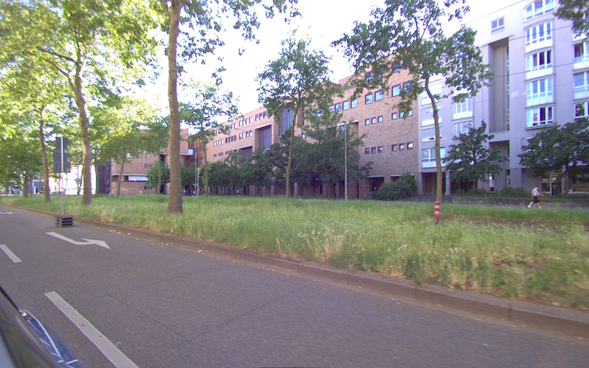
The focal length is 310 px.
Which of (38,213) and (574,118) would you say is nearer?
(38,213)

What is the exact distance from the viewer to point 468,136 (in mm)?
35437

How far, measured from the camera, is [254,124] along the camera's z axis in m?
74.9

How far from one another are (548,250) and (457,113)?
3537cm

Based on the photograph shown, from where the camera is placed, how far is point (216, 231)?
8311 millimetres

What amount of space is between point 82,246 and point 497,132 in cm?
4024

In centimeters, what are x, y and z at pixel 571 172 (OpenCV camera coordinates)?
(2346, -88, 2545)

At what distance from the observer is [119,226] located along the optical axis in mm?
11683

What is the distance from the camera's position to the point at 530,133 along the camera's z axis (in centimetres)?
3081

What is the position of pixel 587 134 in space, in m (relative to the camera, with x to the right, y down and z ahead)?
(26.74, -4.25, 27.48)

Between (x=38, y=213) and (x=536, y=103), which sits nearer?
(x=38, y=213)

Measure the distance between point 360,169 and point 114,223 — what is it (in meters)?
40.4

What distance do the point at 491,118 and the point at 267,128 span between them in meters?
45.6

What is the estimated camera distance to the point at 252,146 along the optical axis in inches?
2974

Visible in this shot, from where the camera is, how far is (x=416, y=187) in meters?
39.7

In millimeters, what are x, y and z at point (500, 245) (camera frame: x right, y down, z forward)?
(3949, 1133, 5736)

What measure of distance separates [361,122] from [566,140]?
1078 inches

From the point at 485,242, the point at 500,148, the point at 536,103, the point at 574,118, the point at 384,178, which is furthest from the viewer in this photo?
the point at 384,178

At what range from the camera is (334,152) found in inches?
1381

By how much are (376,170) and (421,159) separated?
285 inches

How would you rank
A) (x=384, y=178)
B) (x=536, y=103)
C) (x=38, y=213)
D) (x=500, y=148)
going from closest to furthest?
(x=38, y=213)
(x=536, y=103)
(x=500, y=148)
(x=384, y=178)

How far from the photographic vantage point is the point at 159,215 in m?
13.9

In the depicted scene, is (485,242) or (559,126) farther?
(559,126)
